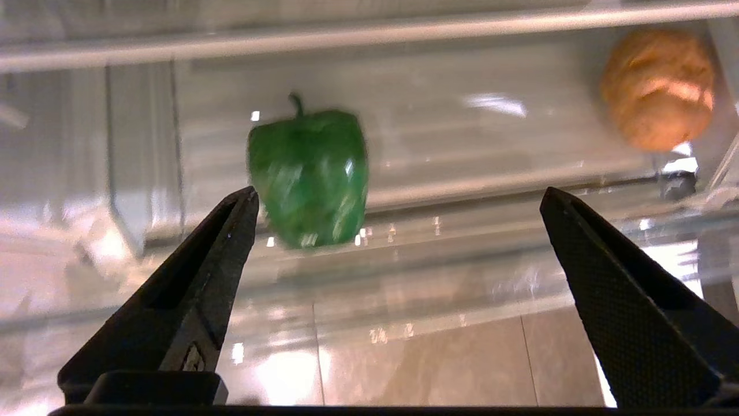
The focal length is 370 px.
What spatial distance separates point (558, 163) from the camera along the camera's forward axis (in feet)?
1.051

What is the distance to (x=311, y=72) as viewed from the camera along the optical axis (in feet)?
0.938

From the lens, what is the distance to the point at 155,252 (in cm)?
30.2

